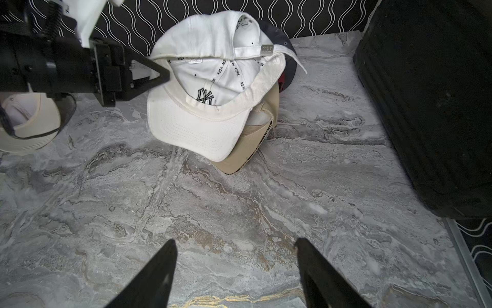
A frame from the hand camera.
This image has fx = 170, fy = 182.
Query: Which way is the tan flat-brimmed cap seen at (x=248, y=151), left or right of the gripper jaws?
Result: right
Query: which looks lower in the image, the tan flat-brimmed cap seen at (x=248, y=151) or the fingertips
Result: the fingertips
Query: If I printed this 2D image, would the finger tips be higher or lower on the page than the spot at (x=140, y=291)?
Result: higher
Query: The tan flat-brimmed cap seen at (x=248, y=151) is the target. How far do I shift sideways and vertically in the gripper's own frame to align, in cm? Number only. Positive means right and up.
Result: 1.5, -5.7
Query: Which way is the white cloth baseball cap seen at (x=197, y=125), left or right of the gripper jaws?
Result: left
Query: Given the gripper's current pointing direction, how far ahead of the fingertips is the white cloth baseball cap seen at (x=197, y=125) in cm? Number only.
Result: 23.0
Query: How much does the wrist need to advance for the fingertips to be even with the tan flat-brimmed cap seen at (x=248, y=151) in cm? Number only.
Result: 22.4
